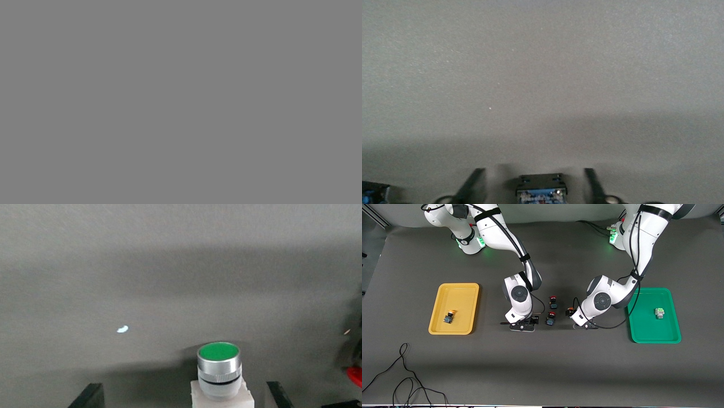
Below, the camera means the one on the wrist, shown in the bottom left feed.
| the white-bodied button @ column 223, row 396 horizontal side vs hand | right |
